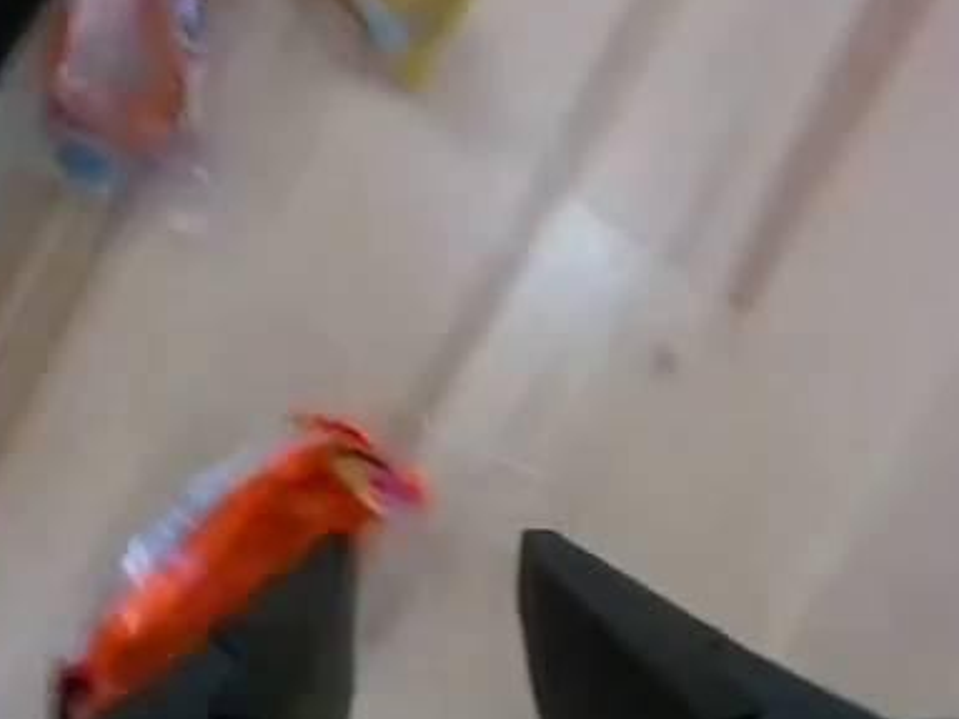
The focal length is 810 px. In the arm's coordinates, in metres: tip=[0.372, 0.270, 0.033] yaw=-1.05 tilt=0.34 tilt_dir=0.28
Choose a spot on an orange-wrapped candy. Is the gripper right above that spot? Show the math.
Orange-wrapped candy: pixel (314, 489)
Spot straight below the gripper: (411, 528)
Error right in the picture ≈ -0.018 m
Error up in the picture ≈ 0.008 m
Picture right, in the arm's axes = (cos(yaw), sin(yaw)) = (cos(-1.05), sin(-1.05)) = (0.498, -0.867)
Picture up, in the arm's axes = (-sin(yaw), cos(yaw)) = (0.867, 0.498)
Move = error right * picture right + error up * picture up = -0.018 * (0.498, -0.867) + 0.008 * (0.867, 0.498) = (-0.002, 0.020) m
Goal = tip + move = (0.372, 0.270) + (-0.002, 0.020) = (0.370, 0.290) m
Length of the move = sqrt((-0.002)^2 + 0.020^2) = 0.02010 m
Lined up (within 0.02 m)? 0.02010 >= 0.02, so no
